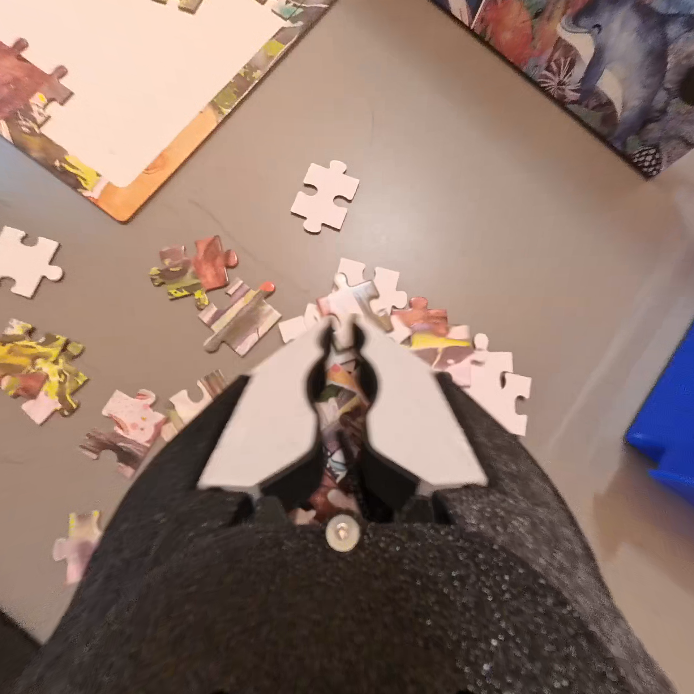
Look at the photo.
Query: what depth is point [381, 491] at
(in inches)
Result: around 2.9 inches
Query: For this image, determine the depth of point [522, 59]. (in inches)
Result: around 7.3 inches
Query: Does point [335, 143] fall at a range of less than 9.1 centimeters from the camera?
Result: nope
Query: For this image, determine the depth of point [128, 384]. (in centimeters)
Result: around 15.3 centimeters
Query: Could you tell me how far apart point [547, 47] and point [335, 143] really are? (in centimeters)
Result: around 13.8 centimeters
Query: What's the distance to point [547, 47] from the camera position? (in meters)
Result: around 0.174 meters
